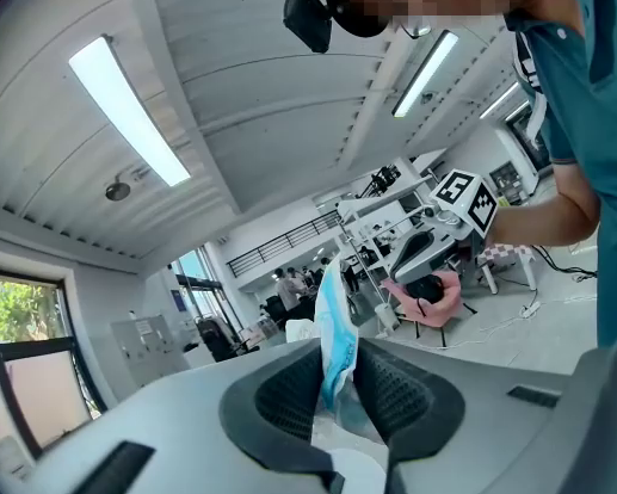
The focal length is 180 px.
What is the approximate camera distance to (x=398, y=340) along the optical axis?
7.051ft

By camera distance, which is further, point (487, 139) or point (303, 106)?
point (487, 139)

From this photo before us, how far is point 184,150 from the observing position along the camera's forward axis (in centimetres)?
149.1

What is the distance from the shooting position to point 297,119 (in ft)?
6.087

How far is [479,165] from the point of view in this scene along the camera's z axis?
4.228 meters

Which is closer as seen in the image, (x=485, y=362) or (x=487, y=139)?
(x=485, y=362)

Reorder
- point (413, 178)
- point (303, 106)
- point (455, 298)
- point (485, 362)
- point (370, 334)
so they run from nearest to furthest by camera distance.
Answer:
point (485, 362) → point (455, 298) → point (303, 106) → point (370, 334) → point (413, 178)

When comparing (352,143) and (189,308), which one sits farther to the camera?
(189,308)

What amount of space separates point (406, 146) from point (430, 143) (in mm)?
1027

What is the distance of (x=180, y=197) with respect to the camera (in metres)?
2.021

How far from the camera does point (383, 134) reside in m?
2.824

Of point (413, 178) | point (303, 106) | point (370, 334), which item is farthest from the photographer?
point (413, 178)

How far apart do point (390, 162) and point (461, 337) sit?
137.03 inches

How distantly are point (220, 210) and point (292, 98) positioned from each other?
6.142 ft

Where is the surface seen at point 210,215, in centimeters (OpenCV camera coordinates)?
(-150.5, -48.4, 265.9)

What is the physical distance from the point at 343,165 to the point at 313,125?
1261 mm

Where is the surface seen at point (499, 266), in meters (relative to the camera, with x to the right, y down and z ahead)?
(2.932, 0.293, 1.879)

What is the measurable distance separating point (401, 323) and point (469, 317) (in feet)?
3.680

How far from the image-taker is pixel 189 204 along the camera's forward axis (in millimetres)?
2226

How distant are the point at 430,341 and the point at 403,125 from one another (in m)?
3.715

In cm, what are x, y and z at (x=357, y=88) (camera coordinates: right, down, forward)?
(50.6, -187.8, 168.9)

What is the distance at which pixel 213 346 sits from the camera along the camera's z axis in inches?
108.75

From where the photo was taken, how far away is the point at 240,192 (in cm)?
264.2
